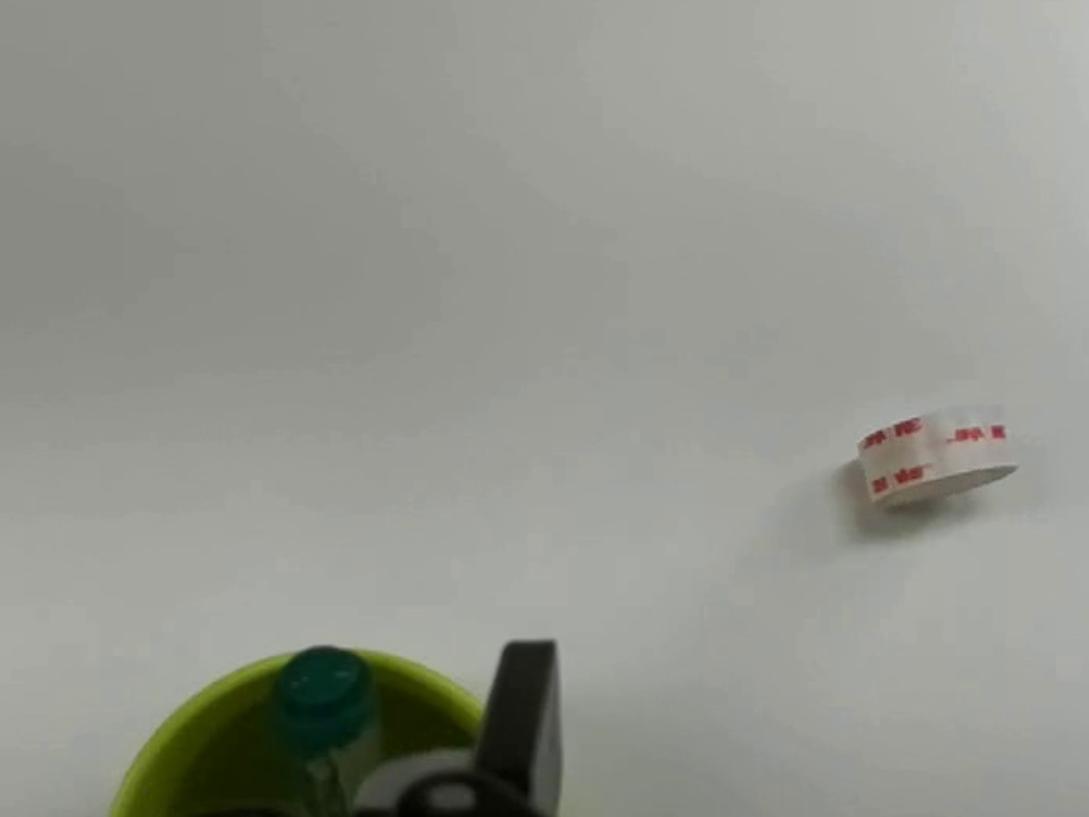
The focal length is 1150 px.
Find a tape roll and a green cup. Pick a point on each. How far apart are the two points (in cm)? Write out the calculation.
Tape roll: pixel (937, 454), depth ≈ 32.2 cm
Green cup: pixel (216, 765), depth ≈ 27.6 cm
Difference in the image plane ≈ 19.9 cm
Depth difference = 32.2 − 27.6 = 4.6 cm
Total distance = √(difference in the image plane² + depth difference²) = √(19.9² + 4.6²) = 20.4 cm
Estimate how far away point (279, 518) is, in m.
0.329
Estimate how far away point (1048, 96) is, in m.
0.395
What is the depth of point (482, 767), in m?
0.125
